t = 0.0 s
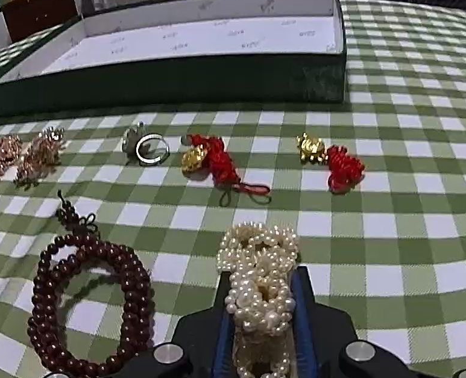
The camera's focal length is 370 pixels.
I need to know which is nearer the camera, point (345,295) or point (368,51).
Point (345,295)
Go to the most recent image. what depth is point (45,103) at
Approximately 279mm
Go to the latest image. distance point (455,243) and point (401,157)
Approximately 62mm
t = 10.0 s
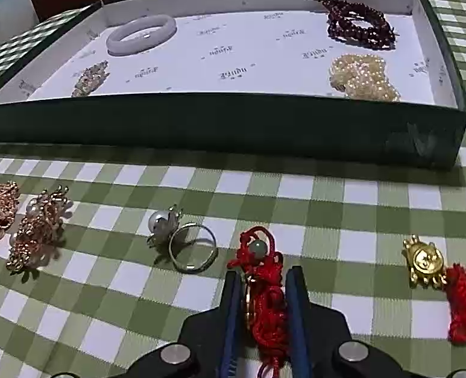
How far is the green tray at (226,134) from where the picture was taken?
Approximately 177mm
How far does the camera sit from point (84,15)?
Approximately 343mm
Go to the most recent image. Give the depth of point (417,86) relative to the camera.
Approximately 199mm
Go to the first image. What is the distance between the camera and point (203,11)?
Approximately 401mm
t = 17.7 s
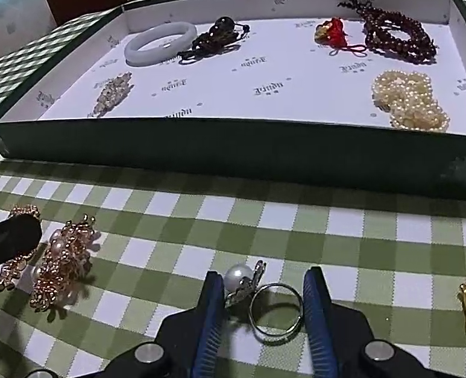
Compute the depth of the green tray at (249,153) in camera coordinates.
Approximately 162mm
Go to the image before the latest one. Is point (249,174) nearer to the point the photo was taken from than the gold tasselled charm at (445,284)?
No
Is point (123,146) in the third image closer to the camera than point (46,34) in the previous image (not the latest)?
Yes
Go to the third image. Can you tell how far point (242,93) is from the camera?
Approximately 230mm
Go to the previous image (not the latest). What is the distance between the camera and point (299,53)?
Approximately 248mm
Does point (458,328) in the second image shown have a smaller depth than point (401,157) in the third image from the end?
Yes
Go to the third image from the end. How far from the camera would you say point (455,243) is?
Approximately 135mm
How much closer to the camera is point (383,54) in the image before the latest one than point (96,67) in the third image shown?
93mm
